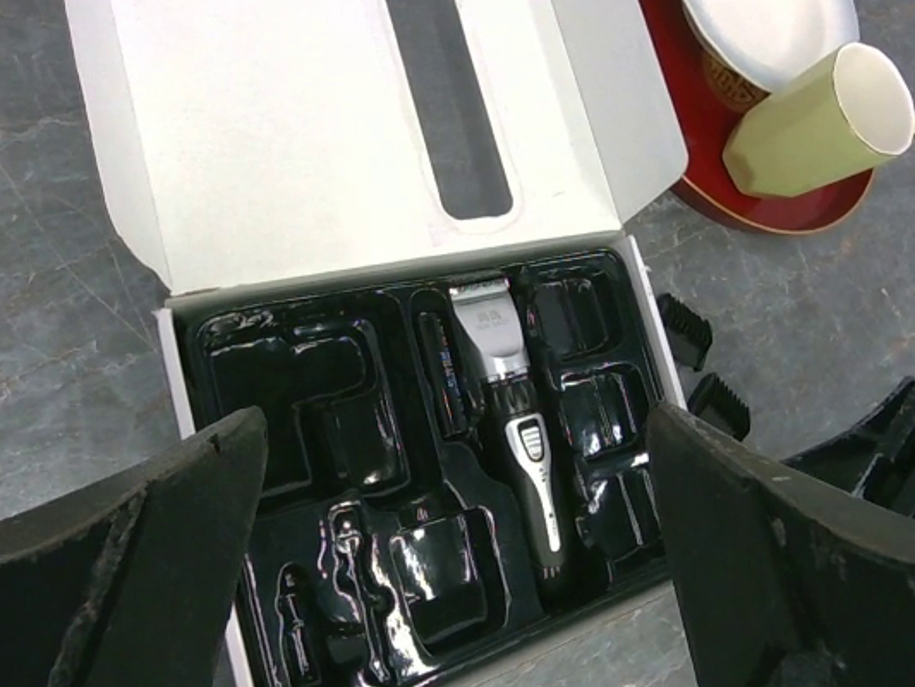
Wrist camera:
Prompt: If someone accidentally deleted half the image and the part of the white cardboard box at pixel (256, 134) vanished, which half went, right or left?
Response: left

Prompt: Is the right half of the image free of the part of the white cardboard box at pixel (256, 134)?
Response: yes

